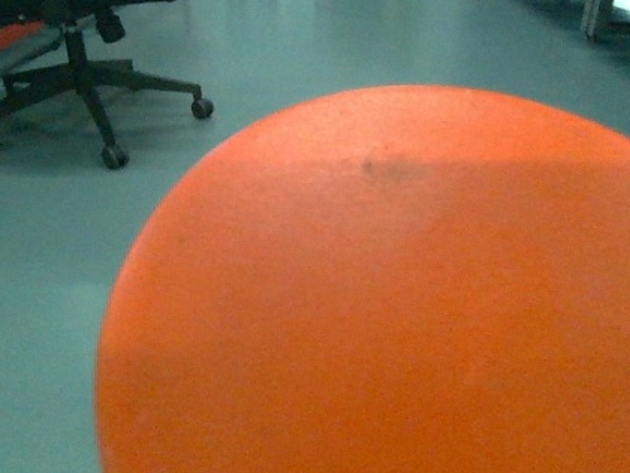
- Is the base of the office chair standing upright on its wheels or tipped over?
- Upright on its wheels
- Guess how far the point at pixel x=457, y=346 is from the lens.
- 2.8 inches
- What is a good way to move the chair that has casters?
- Roll it gently along the floor
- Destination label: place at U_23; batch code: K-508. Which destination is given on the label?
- U_23
- Depth estimate for the spot at x=621, y=309, please.
- 3.0 inches
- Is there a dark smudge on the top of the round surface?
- Yes, there is a dark smudge near its far edge.
